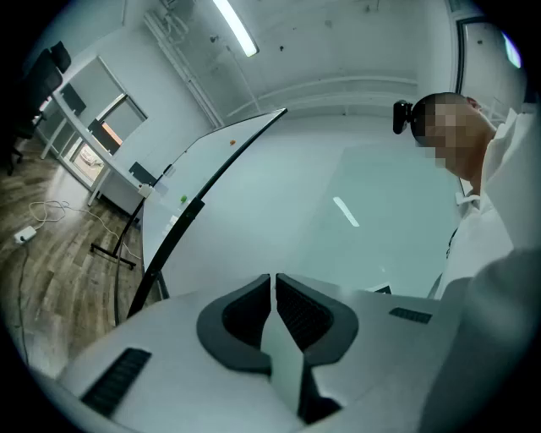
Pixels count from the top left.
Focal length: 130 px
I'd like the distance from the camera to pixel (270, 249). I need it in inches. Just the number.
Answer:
35
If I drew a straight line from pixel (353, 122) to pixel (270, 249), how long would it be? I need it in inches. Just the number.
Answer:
76
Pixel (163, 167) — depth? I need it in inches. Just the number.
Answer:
83
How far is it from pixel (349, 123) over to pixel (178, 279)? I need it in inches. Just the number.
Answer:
111
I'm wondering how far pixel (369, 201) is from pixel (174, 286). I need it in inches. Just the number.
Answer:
76
